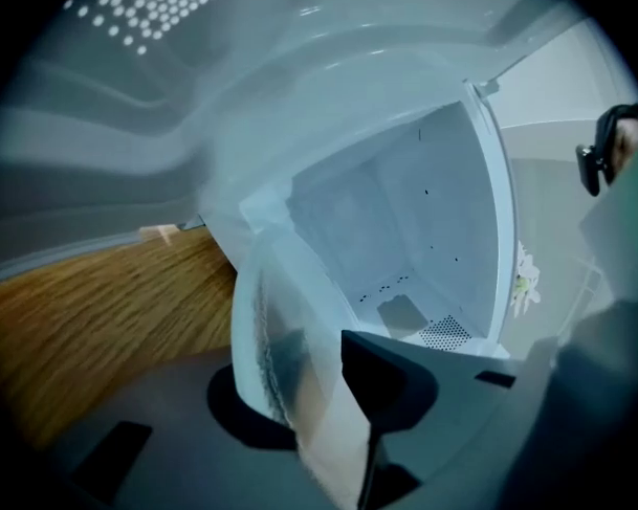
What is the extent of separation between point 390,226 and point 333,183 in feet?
0.511

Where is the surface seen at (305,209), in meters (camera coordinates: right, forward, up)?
(-0.029, 0.326, 0.096)

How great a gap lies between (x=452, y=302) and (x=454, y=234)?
0.125 meters

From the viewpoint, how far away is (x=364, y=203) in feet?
1.052

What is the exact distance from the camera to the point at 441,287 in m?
0.254

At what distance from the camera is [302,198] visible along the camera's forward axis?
308 millimetres

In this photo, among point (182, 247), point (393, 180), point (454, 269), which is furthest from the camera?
point (393, 180)

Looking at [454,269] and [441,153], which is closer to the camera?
[441,153]

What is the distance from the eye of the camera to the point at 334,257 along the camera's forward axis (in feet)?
1.213

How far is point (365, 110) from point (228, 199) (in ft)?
0.295

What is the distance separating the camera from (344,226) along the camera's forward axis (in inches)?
13.48

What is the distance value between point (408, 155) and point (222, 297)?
0.253 metres

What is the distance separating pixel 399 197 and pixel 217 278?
307 mm

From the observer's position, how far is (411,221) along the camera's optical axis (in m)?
0.277

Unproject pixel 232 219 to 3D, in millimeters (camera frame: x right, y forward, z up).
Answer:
(-53, 88, 22)

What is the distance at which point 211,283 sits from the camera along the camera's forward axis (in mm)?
98

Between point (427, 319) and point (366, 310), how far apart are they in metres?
0.133

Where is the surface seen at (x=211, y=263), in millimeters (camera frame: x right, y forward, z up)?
(-81, 105, -6)

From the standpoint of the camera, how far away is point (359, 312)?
33.7cm

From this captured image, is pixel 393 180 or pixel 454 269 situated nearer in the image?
pixel 454 269

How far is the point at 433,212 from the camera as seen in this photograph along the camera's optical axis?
20.5 cm

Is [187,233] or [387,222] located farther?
[387,222]

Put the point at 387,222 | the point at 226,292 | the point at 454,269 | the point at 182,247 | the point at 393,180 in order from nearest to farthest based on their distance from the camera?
the point at 182,247 → the point at 226,292 → the point at 454,269 → the point at 393,180 → the point at 387,222
